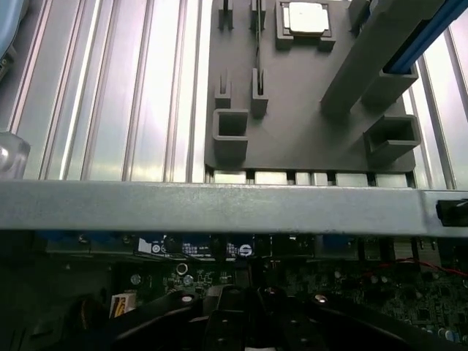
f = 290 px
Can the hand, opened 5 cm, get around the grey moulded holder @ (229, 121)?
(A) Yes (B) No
(A)
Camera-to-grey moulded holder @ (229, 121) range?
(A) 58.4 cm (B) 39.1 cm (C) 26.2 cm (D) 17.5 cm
(C)
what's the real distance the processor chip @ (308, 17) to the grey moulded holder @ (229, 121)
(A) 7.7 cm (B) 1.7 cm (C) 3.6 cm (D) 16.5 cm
(D)
